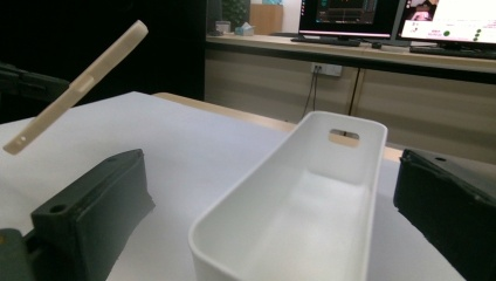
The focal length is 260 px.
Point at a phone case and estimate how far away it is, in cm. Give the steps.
Pixel: (75, 88)
Opposite edges: (70, 83), (83, 96)
Size in pixels = √((83 - 70)² + (96 - 83)²) = 18 px
True size ≈ 1.5 cm
Depth = focal length · true size / size in pixels = 260 · 1.5 / 18 = 21.7 cm
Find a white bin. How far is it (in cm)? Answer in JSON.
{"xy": [304, 205], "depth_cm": 31.8}
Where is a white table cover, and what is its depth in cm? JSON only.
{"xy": [176, 158], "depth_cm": 40.9}
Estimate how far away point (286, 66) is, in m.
1.599
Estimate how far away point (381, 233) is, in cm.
28.6
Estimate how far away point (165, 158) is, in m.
0.408
